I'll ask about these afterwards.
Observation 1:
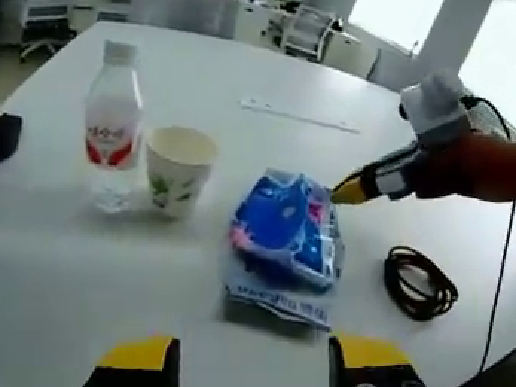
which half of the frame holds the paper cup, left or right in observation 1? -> Left
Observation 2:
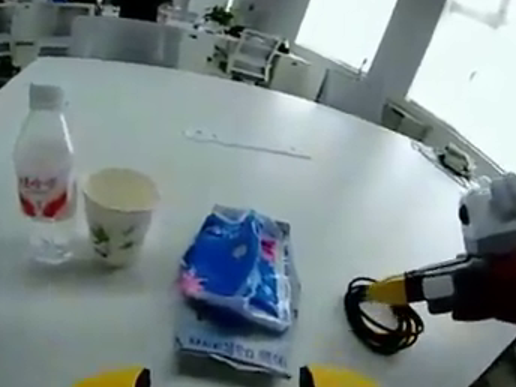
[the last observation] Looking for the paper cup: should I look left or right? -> Left
